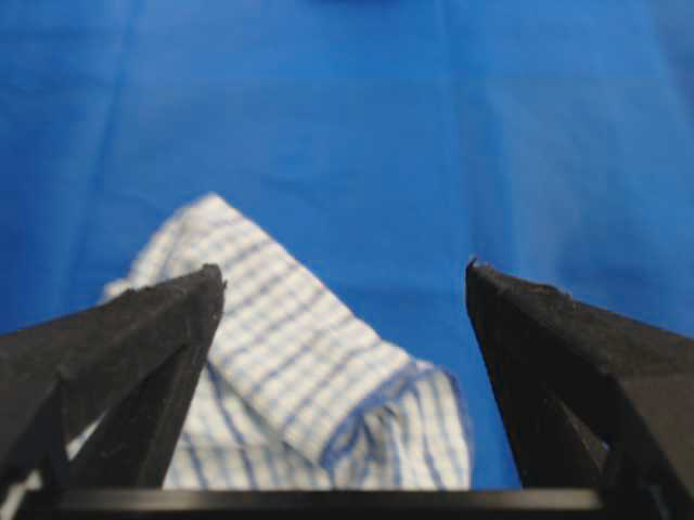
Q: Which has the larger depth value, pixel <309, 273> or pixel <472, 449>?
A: pixel <309, 273>
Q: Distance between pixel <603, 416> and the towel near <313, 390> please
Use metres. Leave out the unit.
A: 0.330
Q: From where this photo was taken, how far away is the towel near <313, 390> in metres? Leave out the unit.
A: 0.414
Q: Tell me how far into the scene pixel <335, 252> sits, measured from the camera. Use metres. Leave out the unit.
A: 0.484
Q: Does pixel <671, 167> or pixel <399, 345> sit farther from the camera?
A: pixel <671, 167>
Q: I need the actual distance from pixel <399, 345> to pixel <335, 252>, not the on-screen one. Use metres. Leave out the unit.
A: 0.083
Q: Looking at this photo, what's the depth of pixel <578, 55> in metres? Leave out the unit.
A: 0.597
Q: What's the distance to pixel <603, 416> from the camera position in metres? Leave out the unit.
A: 0.093
